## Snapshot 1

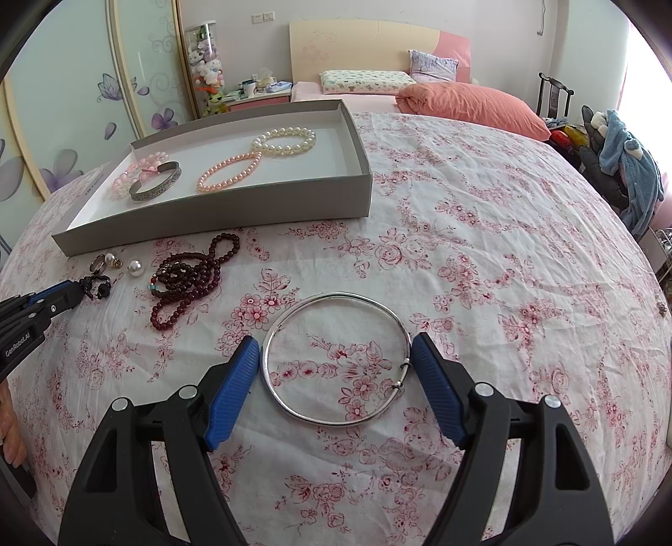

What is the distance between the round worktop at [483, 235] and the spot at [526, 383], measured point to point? About 4.3 in
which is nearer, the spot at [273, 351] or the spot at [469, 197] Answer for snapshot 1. The spot at [273, 351]
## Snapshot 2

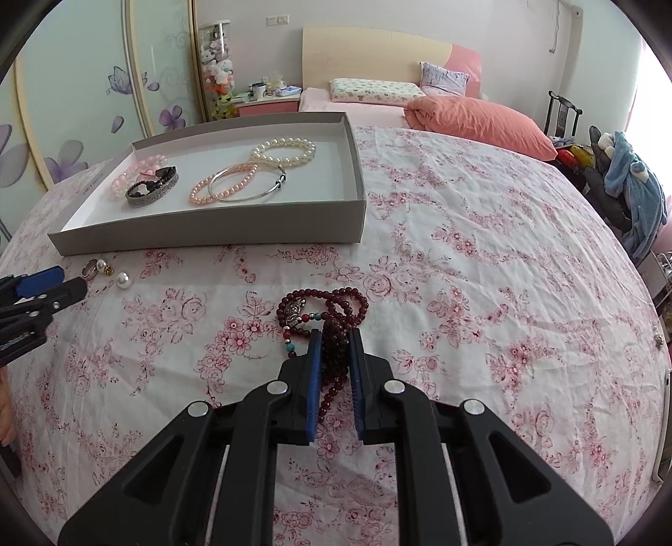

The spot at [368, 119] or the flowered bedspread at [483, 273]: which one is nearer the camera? The flowered bedspread at [483, 273]
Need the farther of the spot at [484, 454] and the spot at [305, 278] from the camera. The spot at [305, 278]
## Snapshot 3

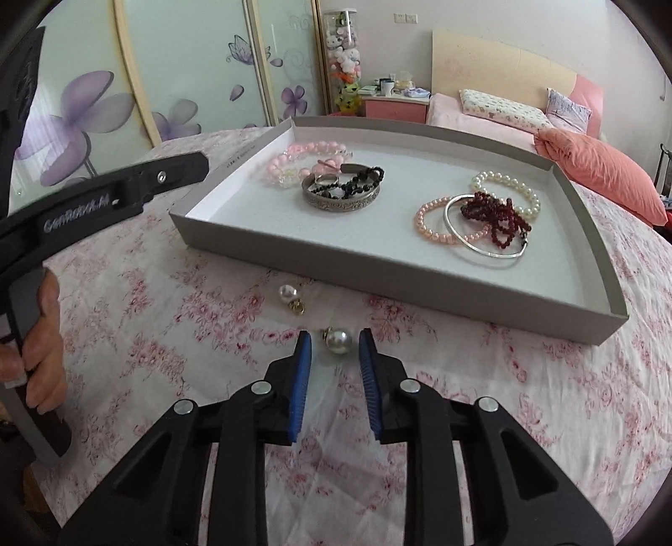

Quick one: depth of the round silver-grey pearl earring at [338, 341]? About 4.9 in
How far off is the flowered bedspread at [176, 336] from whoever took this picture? About 5.4 in
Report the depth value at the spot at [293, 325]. About 5.5 in
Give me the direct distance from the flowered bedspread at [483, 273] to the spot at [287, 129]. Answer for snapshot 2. About 10.8 in
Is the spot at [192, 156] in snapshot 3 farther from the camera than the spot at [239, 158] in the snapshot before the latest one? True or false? False
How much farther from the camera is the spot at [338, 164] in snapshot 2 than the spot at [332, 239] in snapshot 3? 2.6 in
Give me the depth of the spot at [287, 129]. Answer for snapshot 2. About 11.3 in
